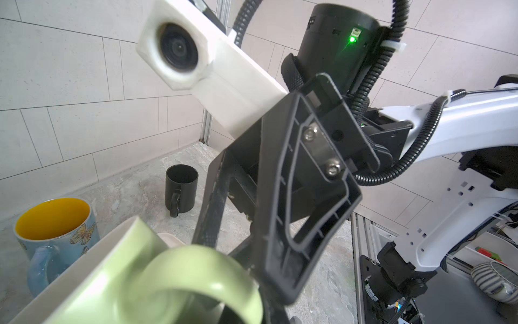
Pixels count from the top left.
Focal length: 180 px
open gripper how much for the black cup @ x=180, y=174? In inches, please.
3 inches.

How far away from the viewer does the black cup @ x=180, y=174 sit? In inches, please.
20 inches.

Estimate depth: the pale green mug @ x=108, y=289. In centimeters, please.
6 centimeters.

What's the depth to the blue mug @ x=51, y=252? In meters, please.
0.25 meters.

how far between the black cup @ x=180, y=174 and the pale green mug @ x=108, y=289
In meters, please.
0.47 meters.

